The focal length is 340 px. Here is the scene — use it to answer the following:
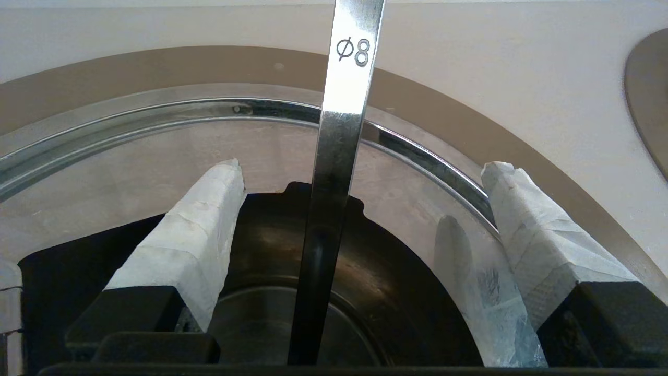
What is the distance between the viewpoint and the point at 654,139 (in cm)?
18.7
